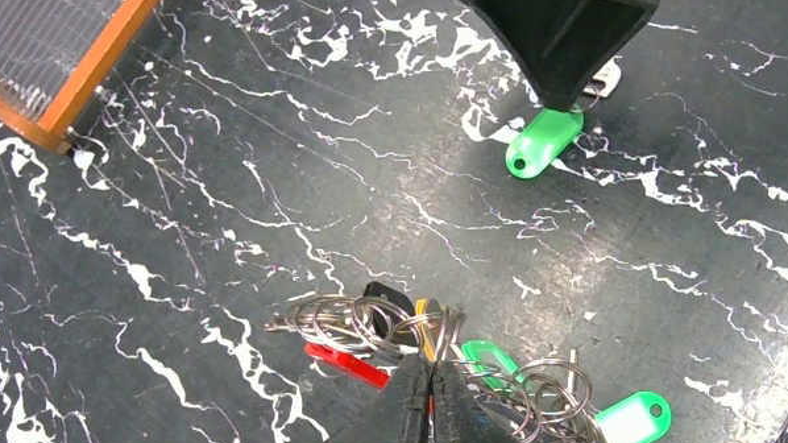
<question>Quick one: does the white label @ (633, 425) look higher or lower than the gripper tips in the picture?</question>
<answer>Lower.</answer>
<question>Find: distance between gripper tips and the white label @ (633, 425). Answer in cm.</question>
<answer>Roughly 14.9 centimeters.</answer>
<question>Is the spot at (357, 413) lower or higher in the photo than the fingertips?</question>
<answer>Lower.</answer>
